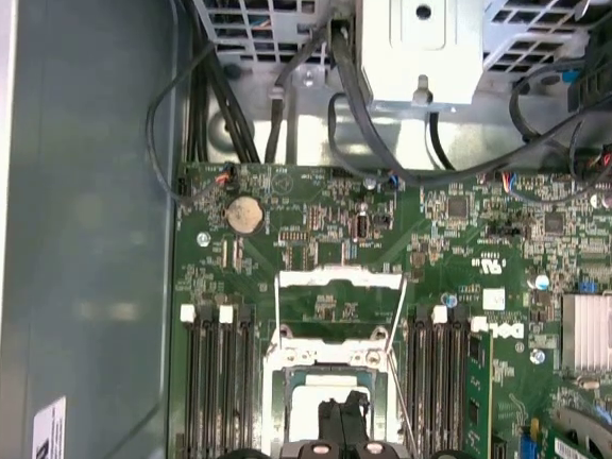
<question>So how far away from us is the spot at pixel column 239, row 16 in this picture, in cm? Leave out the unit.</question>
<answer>21.1</answer>
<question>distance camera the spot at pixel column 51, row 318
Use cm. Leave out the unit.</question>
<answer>12.9</answer>
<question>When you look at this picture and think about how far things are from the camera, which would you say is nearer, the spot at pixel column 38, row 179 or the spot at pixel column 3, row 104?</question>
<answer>spot at pixel column 3, row 104</answer>
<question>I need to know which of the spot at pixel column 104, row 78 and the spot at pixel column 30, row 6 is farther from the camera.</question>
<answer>spot at pixel column 104, row 78</answer>
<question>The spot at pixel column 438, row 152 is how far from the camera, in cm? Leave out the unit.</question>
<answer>25.1</answer>
